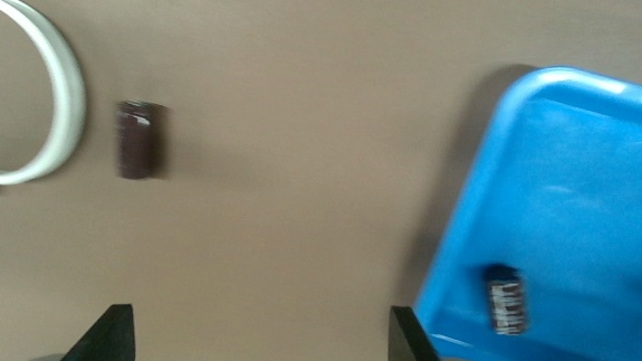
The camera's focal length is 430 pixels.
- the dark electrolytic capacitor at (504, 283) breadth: 2.6 cm
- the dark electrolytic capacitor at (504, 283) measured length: 5.3 cm
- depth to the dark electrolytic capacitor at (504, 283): 32.9 cm
